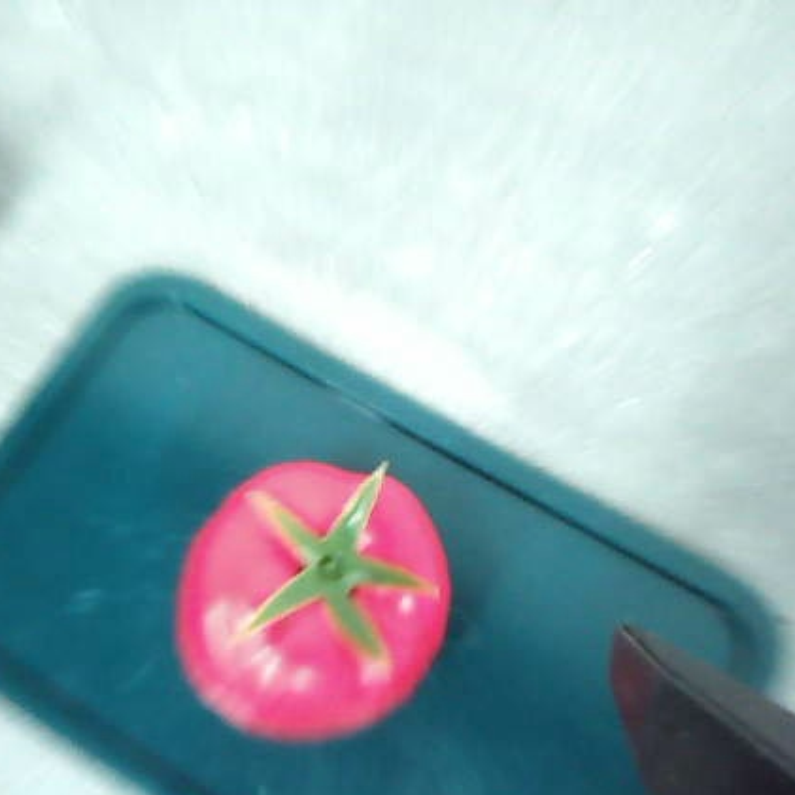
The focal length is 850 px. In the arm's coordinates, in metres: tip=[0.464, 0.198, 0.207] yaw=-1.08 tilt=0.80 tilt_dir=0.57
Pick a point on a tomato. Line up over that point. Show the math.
Tomato: at (312, 597)
Spot straight below the gripper: (338, 757)
Gap right in the picture ≈ -0.004 m
Gap up in the picture ≈ 0.033 m
Picture right, in the arm's axes = (cos(yaw), sin(yaw)) = (cos(-1.08), sin(-1.08)) = (0.471, -0.882)
Picture up, in the arm's axes = (-sin(yaw), cos(yaw)) = (0.882, 0.471)
Move = gap right * picture right + gap up * picture up = -0.004 * (0.471, -0.882) + 0.033 * (0.882, 0.471) = (0.027, 0.019) m
New position = tip + move = (0.464, 0.198) + (0.027, 0.019) = (0.491, 0.217) m
Length of the move = sqrt(0.027^2 + 0.019^2) = 0.033 m
Already lined up (within 0.02 m)? 0.033 >= 0.02, so no
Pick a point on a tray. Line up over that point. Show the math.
Tray: at (84, 520)
Spot straight below the gripper: (338, 757)
Gap right in the picture ≈ -0.088 m
Gap up in the picture ≈ 0.078 m
Picture right, in the arm's axes = (cos(yaw), sin(yaw)) = (cos(-1.08), sin(-1.08)) = (0.471, -0.882)
Picture up, in the arm's axes = (-sin(yaw), cos(yaw)) = (0.882, 0.471)
Move = gap right * picture right + gap up * picture up = -0.088 * (0.471, -0.882) + 0.078 * (0.882, 0.471) = (0.027, 0.114) m
New position = tip + move = (0.464, 0.198) + (0.027, 0.114) = (0.491, 0.312) m
Length of the move = sqrt(0.027^2 + 0.114^2) = 0.117 m
Already lined up (within 0.02 m)? 0.117 >= 0.02, so no
